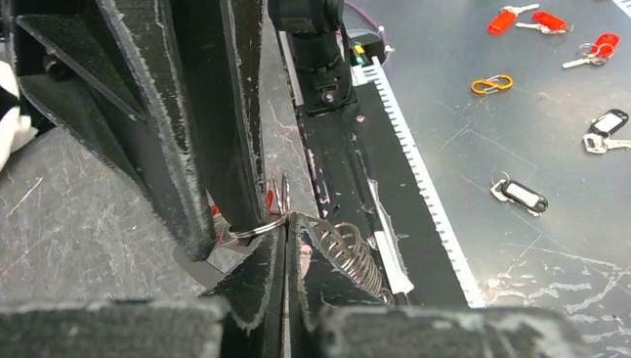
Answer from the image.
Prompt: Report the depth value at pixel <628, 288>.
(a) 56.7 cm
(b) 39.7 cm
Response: (b)

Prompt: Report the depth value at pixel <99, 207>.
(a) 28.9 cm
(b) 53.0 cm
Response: (b)

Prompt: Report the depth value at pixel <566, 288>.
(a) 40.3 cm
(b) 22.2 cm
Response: (a)

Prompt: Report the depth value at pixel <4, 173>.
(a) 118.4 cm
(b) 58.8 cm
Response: (b)

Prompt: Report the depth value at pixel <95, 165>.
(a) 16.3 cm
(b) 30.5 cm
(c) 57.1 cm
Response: (c)

